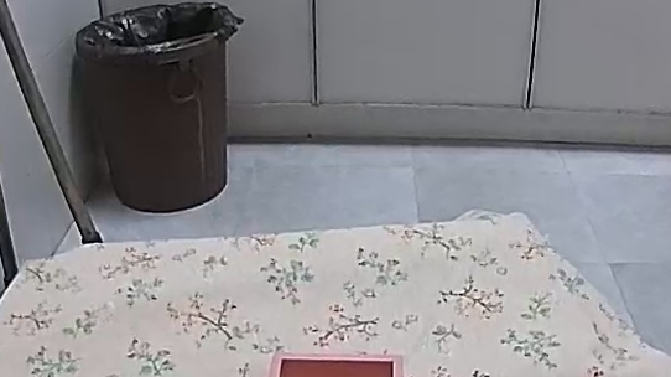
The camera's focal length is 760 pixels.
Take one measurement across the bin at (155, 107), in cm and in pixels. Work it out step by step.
True size ≈ 37.3 cm
Edge pixels: (142, 211), (160, 4)
Size in the image = √((160 − 142)² + (211 − 4)²) = 208 px
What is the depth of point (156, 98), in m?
1.182
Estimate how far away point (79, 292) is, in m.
0.671
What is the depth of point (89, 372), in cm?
58.2
